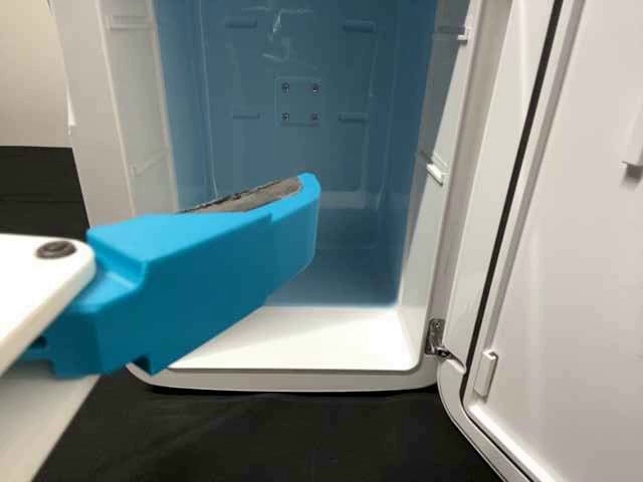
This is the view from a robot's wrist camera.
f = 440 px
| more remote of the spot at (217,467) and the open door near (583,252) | the spot at (217,467) |
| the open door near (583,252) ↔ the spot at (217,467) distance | 26.9 cm |
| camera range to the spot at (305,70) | 38.2 cm |
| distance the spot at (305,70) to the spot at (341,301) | 21.6 cm |
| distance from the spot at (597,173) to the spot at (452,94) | 10.1 cm |
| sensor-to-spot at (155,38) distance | 30.0 cm |
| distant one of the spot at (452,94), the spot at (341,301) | the spot at (341,301) |
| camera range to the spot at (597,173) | 20.6 cm |
